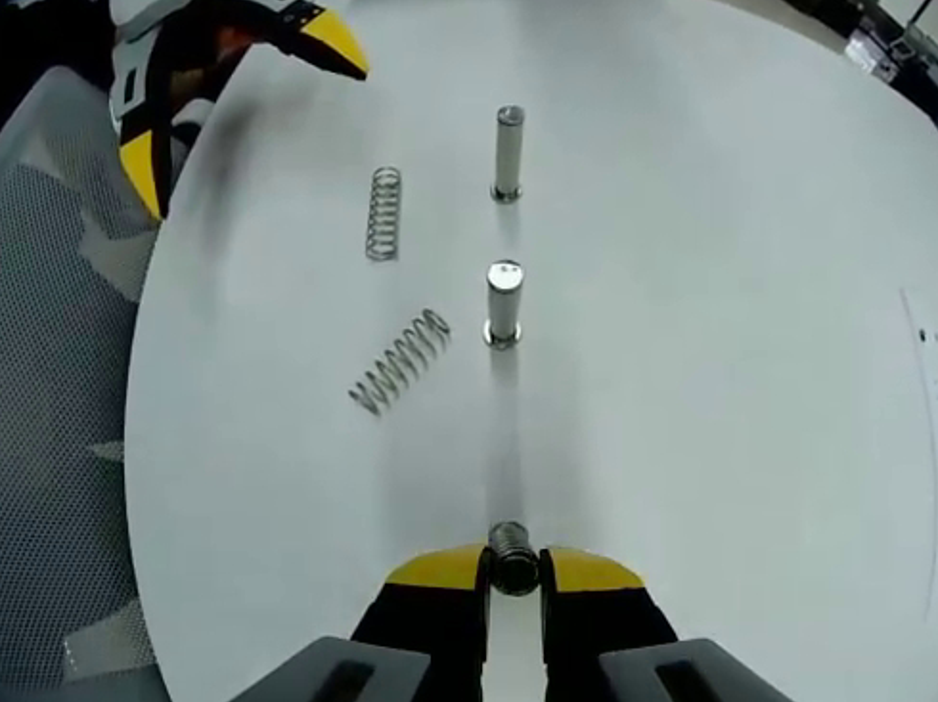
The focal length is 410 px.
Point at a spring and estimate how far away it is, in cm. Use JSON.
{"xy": [404, 360], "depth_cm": 17.9}
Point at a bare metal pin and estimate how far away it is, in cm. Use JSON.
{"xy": [502, 331], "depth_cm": 16.9}
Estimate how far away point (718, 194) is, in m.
0.212
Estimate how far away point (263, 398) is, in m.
0.172
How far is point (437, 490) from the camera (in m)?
0.166
